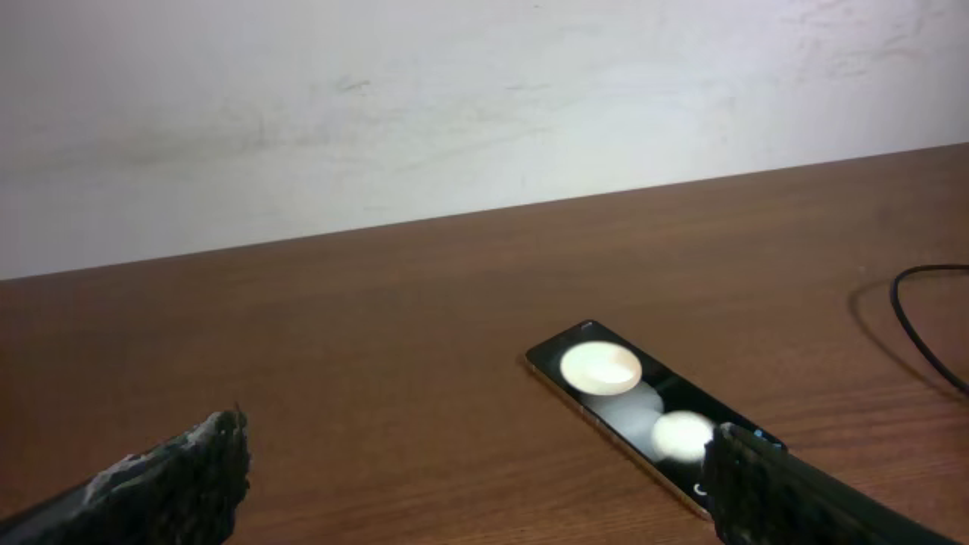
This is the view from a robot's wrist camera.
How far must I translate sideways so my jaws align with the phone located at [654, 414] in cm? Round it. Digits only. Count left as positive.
-11
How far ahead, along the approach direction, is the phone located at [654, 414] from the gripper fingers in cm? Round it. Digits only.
17
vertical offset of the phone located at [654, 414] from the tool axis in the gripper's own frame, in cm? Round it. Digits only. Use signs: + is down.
15
